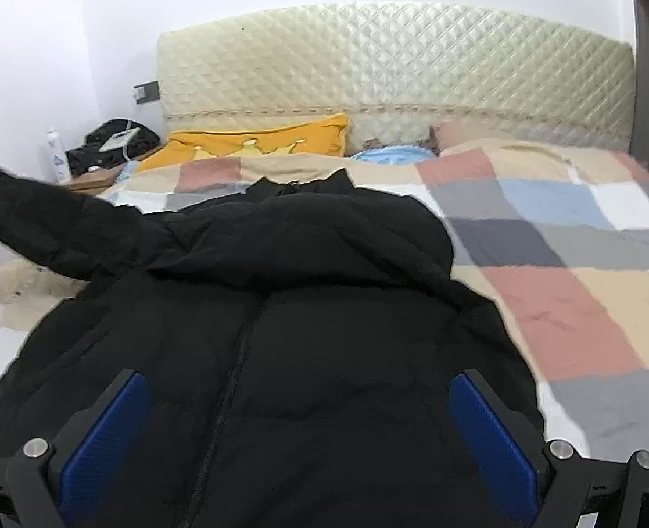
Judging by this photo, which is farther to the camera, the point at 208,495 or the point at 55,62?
the point at 55,62

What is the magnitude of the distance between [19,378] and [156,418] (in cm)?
19.4

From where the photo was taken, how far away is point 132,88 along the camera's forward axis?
50.52 inches

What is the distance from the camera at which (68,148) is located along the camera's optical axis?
1227 millimetres

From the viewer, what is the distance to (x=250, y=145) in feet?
3.23

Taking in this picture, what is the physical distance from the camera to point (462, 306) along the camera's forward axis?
1.291 ft

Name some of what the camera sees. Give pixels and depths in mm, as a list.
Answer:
- checked bedspread [593,304]: 430 mm
- yellow pillow [256,142]: 1000 mm
- quilted cream headboard [390,60]: 996 mm
- sleeve [41,229]: 405 mm
- wooden nightstand [93,179]: 1070 mm
- black puffer jacket [291,351]: 339 mm

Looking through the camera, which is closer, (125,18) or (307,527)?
(307,527)

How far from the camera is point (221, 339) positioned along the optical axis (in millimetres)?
358

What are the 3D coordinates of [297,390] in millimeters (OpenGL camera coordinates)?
(-23, -112, -301)

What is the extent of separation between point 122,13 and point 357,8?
1.02m

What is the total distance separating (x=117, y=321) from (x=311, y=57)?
1.01 metres

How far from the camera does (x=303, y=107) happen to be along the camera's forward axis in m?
1.12

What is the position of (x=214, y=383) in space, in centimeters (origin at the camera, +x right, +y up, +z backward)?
(-10.2, -11.2, -30.9)

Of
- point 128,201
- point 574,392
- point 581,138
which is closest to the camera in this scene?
point 574,392

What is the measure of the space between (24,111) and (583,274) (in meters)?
1.80

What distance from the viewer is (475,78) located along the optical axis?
96.1cm

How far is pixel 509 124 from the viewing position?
1003 mm
